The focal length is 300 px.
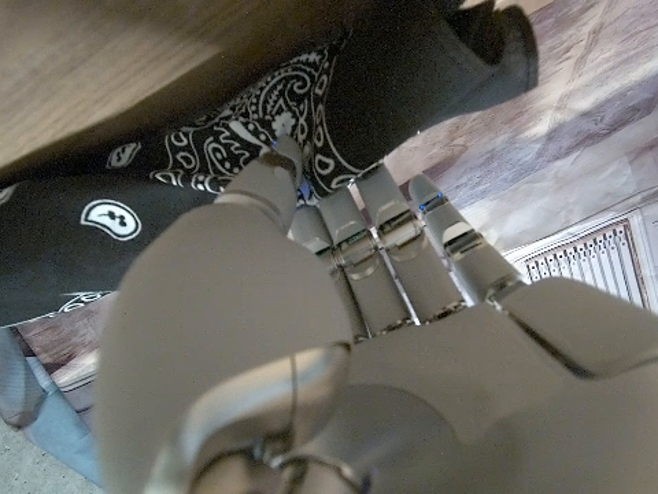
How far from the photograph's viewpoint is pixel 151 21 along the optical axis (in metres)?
0.100

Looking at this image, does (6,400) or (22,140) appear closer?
(22,140)

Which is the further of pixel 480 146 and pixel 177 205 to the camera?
pixel 480 146

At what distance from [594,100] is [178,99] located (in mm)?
512

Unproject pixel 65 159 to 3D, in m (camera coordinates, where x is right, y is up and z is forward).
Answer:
(-0.130, 0.039, 0.159)

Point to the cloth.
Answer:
(65, 240)

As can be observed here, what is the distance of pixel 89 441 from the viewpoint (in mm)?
749

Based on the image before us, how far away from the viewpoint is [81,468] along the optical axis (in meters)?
0.752

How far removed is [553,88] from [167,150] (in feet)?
1.606

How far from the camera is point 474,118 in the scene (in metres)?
0.436

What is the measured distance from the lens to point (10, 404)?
2.294ft

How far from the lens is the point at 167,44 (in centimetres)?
11.4

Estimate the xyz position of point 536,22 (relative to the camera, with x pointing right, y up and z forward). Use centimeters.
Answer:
(28.1, 27.8, 40.2)

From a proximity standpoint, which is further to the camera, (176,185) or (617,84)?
(617,84)

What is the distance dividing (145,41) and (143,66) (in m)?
0.014

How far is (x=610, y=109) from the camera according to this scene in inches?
15.59

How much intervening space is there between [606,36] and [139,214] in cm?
57.0

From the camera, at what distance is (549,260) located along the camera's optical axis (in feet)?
1.454
